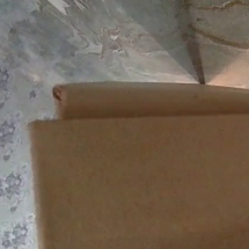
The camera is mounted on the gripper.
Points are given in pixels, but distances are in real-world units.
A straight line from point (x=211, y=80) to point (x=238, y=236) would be 137 millimetres long.
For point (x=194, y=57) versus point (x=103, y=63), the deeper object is point (x=103, y=63).
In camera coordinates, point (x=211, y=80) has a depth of 189 millimetres.
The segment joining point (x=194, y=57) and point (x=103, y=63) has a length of 121 millimetres.
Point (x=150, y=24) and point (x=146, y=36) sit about 15 millimetres from each other.
